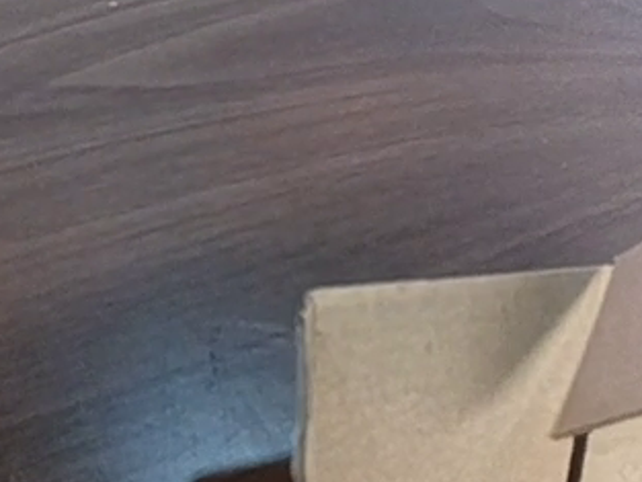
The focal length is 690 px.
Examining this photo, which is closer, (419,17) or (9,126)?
(9,126)

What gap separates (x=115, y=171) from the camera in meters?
0.181

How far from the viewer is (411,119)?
8.89 inches

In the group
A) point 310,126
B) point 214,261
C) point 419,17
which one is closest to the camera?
point 214,261

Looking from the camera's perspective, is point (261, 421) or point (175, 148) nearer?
point (261, 421)

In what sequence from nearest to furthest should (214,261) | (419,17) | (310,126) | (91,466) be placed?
(91,466)
(214,261)
(310,126)
(419,17)

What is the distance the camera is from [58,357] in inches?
5.88

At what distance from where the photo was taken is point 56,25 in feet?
0.669

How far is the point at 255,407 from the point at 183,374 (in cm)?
1.9

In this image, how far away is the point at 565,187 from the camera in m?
0.234

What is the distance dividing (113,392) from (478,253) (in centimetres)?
11.4

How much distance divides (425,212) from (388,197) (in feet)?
0.040

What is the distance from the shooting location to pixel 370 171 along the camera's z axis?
208 mm

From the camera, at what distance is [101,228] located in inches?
6.70

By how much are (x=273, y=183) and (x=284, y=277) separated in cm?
3.0

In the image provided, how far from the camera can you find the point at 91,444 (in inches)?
5.58

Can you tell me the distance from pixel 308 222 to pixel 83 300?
0.066 meters

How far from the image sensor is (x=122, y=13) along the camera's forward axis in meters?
0.215

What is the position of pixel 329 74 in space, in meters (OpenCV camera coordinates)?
(0.003, -0.055, 0.225)

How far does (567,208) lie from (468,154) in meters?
0.040

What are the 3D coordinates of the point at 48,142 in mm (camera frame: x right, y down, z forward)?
(-75, -28, 179)

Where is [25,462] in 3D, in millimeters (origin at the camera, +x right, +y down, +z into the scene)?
(-64, 47, 135)

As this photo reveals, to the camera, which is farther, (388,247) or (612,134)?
(612,134)
